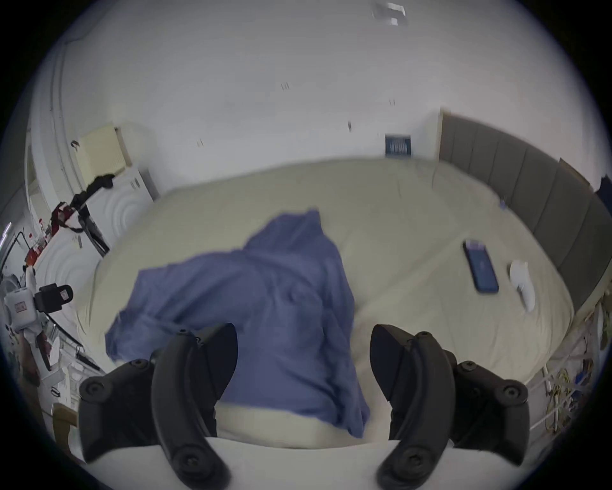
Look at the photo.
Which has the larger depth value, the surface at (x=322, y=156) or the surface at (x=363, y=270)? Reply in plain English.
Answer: The surface at (x=322, y=156) is further.
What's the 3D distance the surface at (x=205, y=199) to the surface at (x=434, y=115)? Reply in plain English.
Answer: It comes to 145.0 cm.
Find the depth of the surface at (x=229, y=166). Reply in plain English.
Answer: Close to 109.2 cm.
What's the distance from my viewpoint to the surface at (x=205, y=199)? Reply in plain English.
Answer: Close to 79.8 cm.
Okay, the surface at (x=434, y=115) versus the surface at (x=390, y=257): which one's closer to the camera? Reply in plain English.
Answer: The surface at (x=390, y=257) is nearer.
